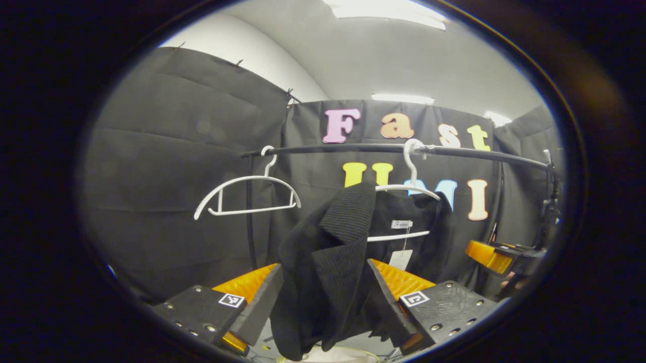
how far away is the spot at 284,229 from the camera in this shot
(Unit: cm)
about 108.2 cm
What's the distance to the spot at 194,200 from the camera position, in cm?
about 64.6 cm
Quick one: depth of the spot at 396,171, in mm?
about 988 mm
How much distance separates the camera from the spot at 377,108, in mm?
about 1108 mm
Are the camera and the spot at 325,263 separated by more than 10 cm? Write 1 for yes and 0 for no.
1
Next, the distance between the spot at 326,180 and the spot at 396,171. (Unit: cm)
about 49.0 cm
